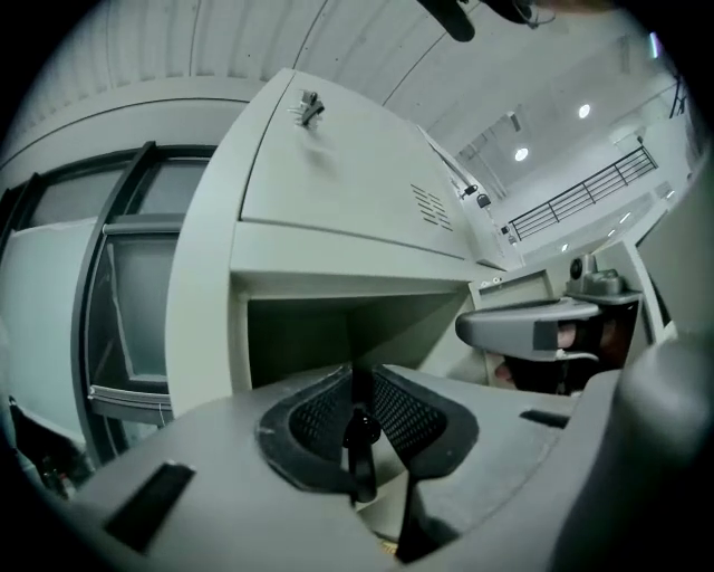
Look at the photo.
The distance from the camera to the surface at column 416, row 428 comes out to 2.5 inches.
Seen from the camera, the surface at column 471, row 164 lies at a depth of 137.2 inches.
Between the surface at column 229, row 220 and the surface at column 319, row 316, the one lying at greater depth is the surface at column 319, row 316.
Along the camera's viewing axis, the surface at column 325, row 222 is 4.3 inches out.
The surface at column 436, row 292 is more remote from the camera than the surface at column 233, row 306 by 4.4 inches.
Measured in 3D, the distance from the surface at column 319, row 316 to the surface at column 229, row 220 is 17.1 inches.
